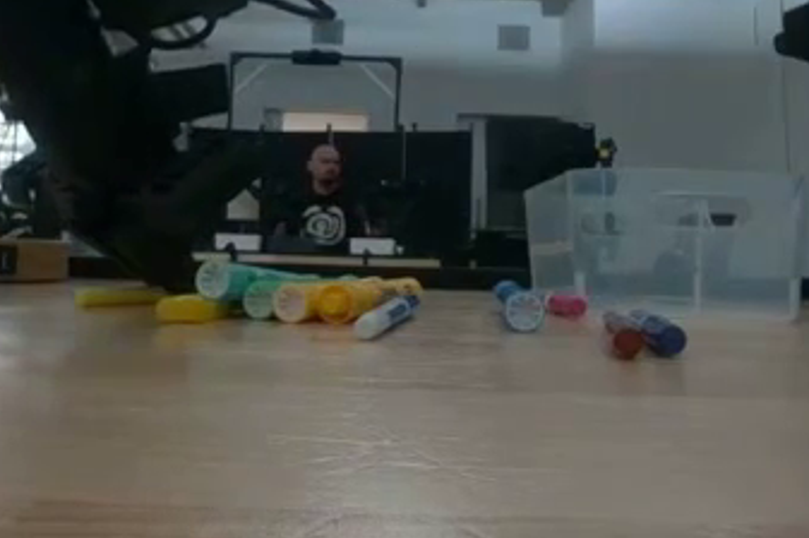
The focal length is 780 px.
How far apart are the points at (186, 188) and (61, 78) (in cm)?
8.6
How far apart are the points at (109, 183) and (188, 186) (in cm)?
6.9
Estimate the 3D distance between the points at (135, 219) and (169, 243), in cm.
2.3
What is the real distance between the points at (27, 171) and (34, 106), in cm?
9.0
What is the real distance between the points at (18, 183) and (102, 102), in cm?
10.1
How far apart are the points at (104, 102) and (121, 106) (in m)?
0.010
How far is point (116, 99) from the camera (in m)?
0.396
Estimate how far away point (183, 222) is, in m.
0.353
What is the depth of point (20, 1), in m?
0.360
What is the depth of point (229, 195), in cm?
37.1
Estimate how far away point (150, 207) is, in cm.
35.5
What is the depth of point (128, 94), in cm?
40.5
